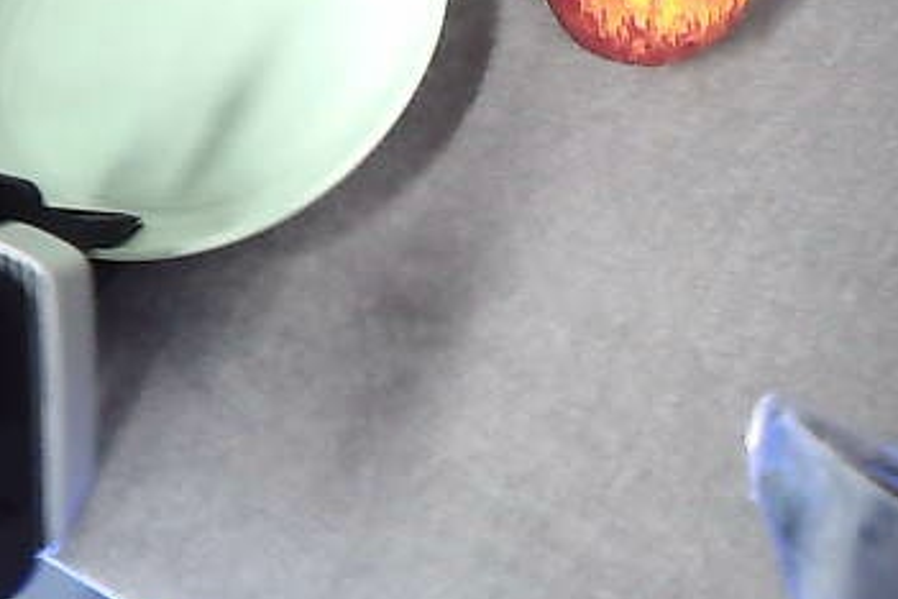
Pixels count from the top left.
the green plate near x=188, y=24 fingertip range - 33.3 cm
